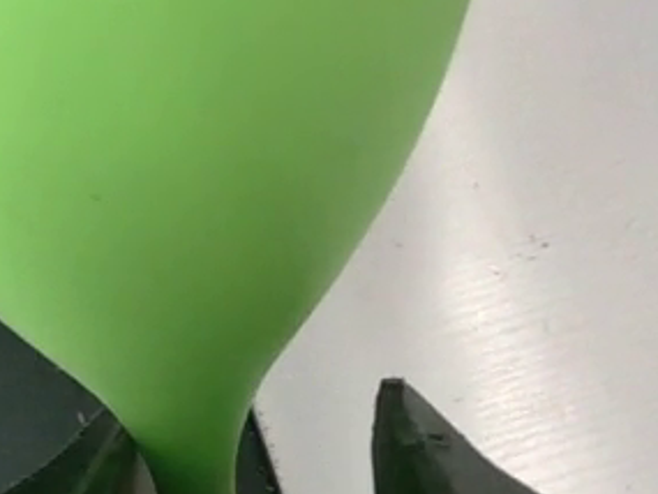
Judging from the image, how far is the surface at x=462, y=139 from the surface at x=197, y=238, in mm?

295 mm

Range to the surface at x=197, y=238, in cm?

9.1 cm

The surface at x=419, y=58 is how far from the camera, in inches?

3.8 in

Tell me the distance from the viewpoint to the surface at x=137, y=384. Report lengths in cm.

10.1 cm

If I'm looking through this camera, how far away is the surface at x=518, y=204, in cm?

37.2 cm

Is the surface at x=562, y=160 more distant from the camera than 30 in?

no

